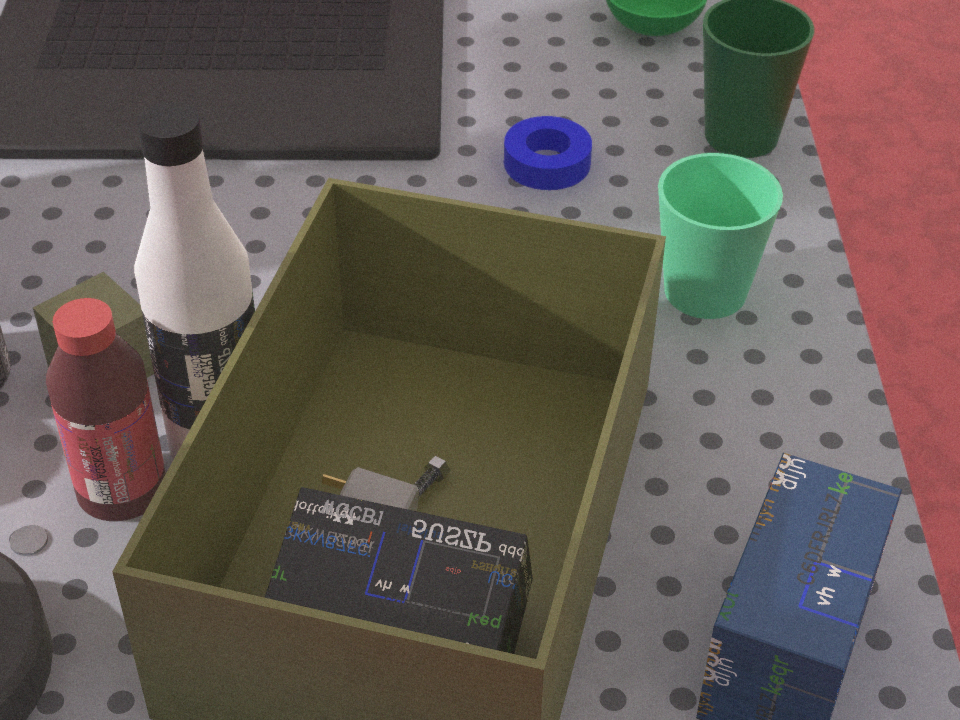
**Which one is deeper in the image, the coin seen at column 28, row 540 or the surface at column 229, row 194?**
The surface at column 229, row 194

**Compute the norm of the vector from the laptop seen at column 227, row 73 to the coin seen at column 28, row 540. (in millimeters)**
448 millimetres

**is the surface at column 59, row 313 closer than 600 millimetres to the camera**
No

**I want to know how far the cup seen at column 709, row 253 is from the camera. (in millimeters)**
950 millimetres

**Determine whether the surface at column 536, row 258 is located at a distance greater than 430 millimetres from the camera.**
Yes

**What is the distance between the camera and the laptop seen at column 227, row 73 in millimeters?**
1172 millimetres

